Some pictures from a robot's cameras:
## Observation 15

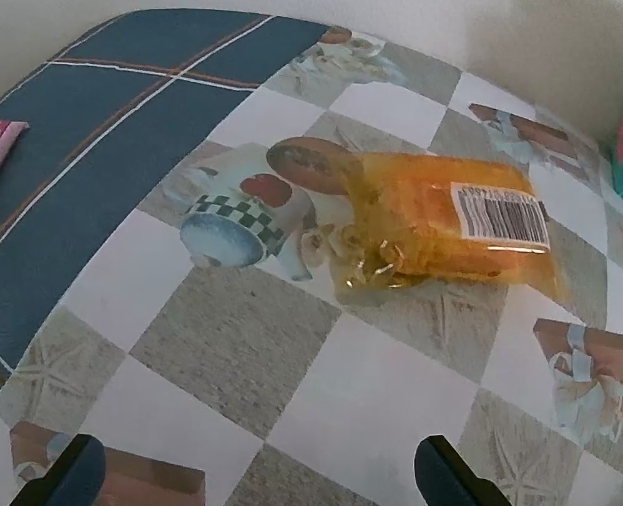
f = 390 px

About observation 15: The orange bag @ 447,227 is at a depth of 138mm.
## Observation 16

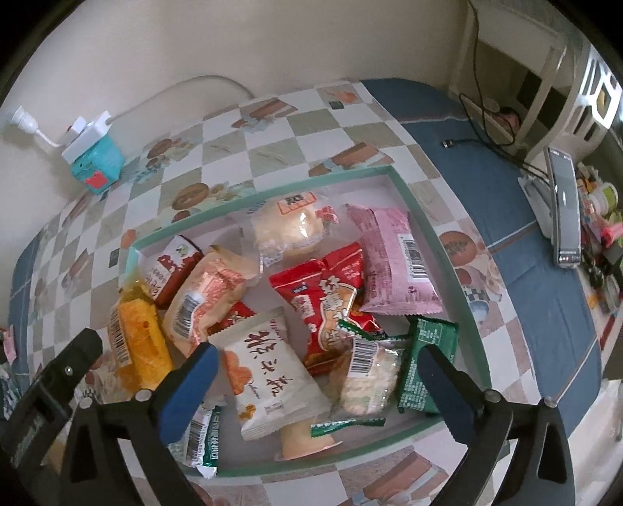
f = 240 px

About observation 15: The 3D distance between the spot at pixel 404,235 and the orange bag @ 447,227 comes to 17mm.
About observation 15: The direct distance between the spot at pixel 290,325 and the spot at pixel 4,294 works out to 152mm.
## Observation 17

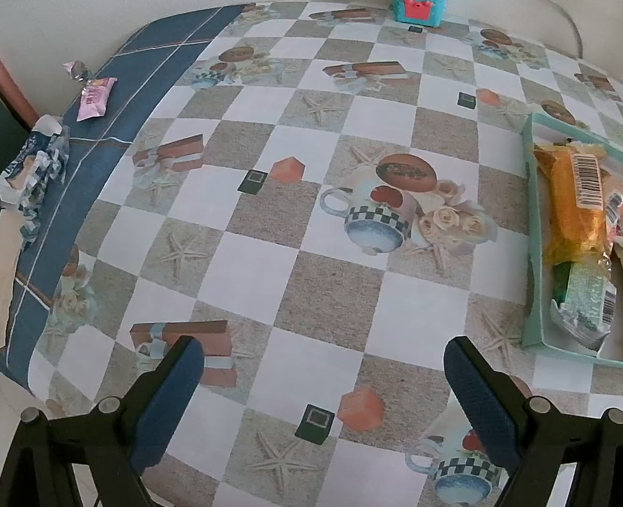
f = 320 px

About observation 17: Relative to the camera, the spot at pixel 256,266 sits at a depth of 243mm.
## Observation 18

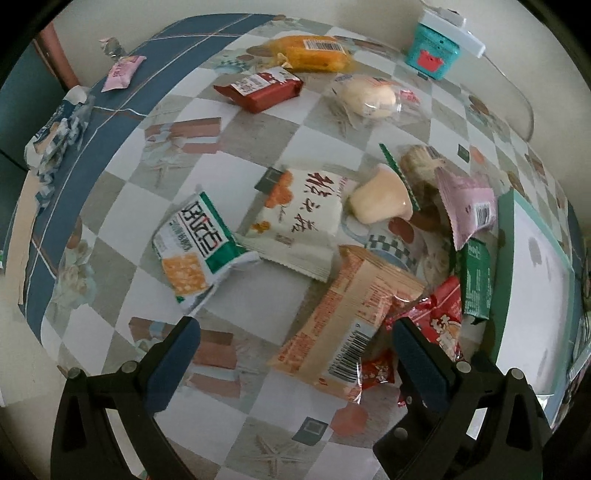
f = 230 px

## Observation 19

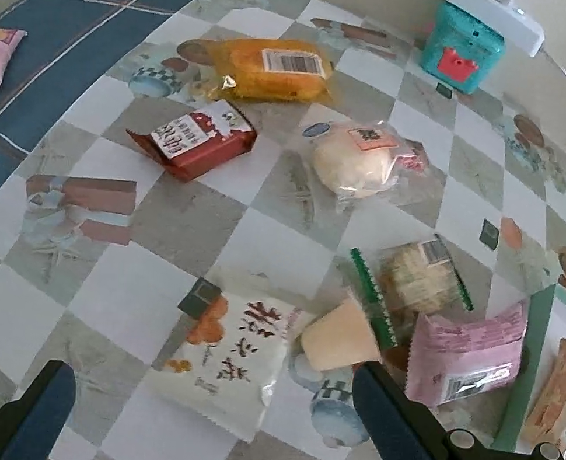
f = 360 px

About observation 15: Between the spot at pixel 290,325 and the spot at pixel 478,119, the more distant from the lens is the spot at pixel 478,119.
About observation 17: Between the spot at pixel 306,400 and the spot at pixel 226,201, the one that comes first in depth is the spot at pixel 306,400.
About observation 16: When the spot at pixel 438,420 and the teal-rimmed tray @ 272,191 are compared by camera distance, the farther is the teal-rimmed tray @ 272,191.
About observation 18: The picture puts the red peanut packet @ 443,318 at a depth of 132mm.
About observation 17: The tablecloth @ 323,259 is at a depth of 239mm.
